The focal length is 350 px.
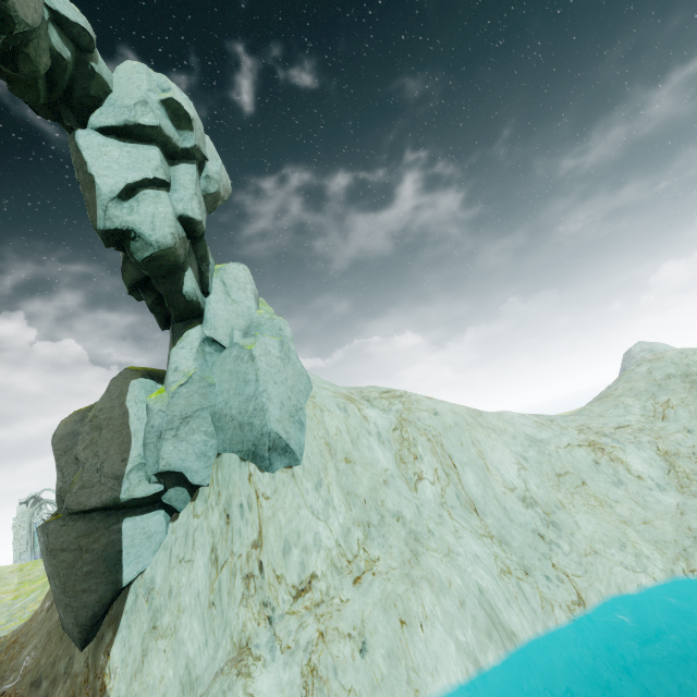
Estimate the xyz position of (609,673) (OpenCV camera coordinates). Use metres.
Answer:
(8.06, 10.04, 10.77)

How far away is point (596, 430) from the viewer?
17953 mm

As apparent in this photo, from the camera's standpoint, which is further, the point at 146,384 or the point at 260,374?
the point at 146,384

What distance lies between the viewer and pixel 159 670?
12.7 m

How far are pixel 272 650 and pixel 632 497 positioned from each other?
1545 cm

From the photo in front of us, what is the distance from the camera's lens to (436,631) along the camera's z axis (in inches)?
439

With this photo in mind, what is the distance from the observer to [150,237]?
14484 mm

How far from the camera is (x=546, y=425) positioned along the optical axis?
18797mm

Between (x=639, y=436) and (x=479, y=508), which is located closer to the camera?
(x=479, y=508)

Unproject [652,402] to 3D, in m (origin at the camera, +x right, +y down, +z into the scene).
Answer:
(16.36, 2.90, 18.73)

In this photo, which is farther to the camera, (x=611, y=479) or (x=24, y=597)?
(x=24, y=597)

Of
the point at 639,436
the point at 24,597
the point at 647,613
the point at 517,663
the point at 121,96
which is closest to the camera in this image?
the point at 517,663

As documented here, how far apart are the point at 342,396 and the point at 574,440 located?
11841 mm

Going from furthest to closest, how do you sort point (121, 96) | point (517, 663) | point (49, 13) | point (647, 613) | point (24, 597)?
point (24, 597)
point (121, 96)
point (49, 13)
point (647, 613)
point (517, 663)

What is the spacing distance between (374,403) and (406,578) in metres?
8.56

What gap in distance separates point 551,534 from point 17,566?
46657 millimetres

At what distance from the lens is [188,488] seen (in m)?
16.1

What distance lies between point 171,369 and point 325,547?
403 inches

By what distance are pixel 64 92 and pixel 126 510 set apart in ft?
59.6

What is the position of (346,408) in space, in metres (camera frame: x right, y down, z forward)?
(-0.08, 3.08, 17.78)

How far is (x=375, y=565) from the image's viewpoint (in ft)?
42.7

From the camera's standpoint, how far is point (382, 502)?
14727 mm

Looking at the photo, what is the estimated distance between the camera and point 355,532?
14.0 meters
